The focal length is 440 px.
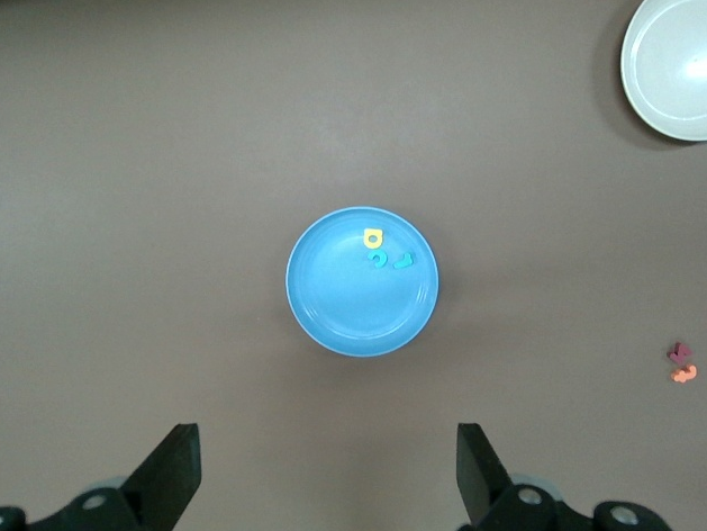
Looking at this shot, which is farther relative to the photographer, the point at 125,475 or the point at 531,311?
the point at 125,475

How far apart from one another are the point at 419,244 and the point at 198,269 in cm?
30.1

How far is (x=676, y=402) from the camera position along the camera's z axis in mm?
593

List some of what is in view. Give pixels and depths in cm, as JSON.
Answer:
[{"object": "blue plate", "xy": [332, 308], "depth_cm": 58.8}]

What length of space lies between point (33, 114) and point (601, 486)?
93.7 centimetres

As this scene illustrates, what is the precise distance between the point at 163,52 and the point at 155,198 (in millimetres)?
187

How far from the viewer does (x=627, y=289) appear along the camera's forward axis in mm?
574

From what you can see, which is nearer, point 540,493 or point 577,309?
point 540,493

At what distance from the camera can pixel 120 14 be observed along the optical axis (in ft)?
1.815

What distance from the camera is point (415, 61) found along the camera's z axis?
1.788 feet

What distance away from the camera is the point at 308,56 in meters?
0.550

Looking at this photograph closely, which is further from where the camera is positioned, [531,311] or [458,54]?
[531,311]

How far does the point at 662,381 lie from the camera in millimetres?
589

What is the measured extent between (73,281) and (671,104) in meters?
0.820

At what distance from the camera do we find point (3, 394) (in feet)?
2.084

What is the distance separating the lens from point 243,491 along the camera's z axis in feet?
2.102

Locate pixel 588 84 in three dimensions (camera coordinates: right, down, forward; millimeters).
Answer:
(295, -227, 541)

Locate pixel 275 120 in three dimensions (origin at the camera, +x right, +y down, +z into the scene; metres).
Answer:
(-0.100, -0.186, 0.563)
